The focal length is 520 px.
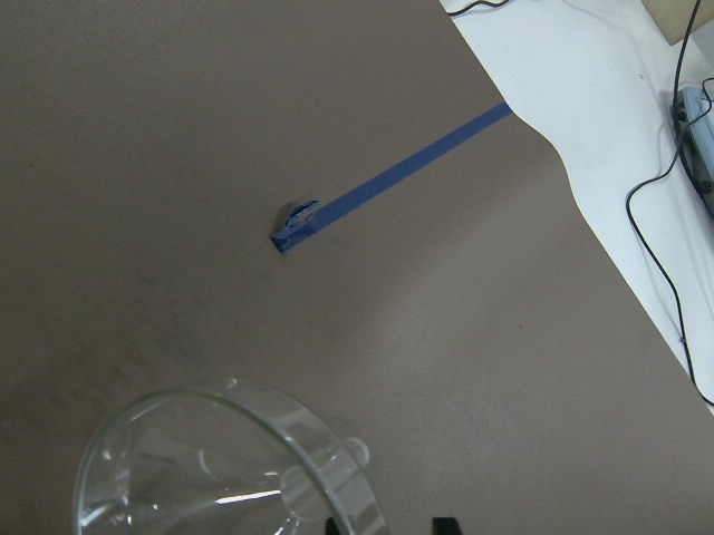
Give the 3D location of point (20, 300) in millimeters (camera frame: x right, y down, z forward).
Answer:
(-128, 11, 196)

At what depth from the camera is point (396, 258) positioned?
28.8 centimetres

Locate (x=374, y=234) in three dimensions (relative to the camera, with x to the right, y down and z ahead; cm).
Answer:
(0.9, -2.0, 28.6)

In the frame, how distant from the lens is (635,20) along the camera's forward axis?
757 millimetres

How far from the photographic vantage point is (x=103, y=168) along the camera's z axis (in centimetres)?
22.6

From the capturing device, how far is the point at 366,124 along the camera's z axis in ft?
1.006

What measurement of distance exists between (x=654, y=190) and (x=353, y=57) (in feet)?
1.613

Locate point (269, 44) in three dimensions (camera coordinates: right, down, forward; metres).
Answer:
(-0.049, -0.127, 0.290)

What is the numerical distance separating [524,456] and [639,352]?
0.137 metres

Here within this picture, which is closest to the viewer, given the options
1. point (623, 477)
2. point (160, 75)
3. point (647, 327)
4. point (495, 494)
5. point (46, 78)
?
point (46, 78)

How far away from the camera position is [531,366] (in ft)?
1.025

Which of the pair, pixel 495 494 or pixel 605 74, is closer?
pixel 495 494

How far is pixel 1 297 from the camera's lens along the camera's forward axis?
7.61 inches

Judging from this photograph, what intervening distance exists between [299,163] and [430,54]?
143mm

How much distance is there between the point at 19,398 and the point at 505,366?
0.783ft

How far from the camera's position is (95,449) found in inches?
7.53

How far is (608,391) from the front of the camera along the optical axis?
0.338 metres

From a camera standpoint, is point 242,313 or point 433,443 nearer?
point 242,313

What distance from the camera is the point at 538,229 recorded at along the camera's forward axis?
1.155 feet

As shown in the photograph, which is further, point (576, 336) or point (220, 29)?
point (576, 336)

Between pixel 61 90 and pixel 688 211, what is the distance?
70.9 centimetres

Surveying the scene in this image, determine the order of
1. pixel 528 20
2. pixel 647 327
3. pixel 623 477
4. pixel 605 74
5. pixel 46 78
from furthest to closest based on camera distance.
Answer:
pixel 605 74 → pixel 528 20 → pixel 647 327 → pixel 623 477 → pixel 46 78

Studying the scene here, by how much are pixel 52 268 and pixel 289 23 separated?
0.190m
